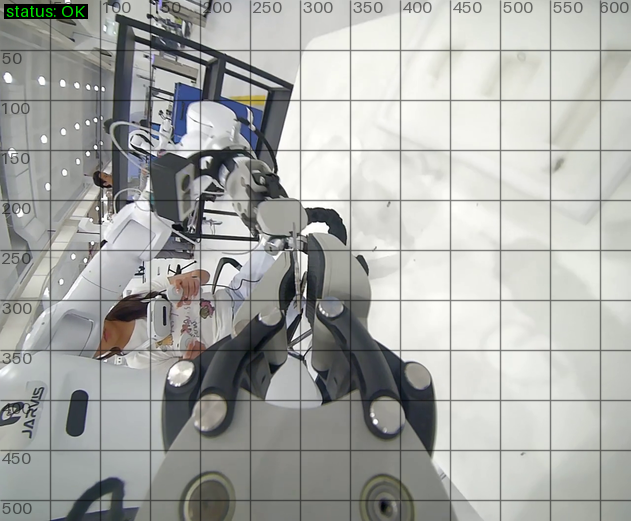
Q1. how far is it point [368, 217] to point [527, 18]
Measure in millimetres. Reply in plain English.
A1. 321 mm or so.

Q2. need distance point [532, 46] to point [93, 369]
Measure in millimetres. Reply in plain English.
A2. Looks like 742 mm.

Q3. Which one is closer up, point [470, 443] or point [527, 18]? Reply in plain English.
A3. Should be point [527, 18].

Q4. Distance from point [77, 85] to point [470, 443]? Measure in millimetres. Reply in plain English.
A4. I get 7410 mm.

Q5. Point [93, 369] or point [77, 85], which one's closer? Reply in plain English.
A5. Point [93, 369], by the look of it.

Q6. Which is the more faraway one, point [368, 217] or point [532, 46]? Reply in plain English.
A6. Point [368, 217] is farther.

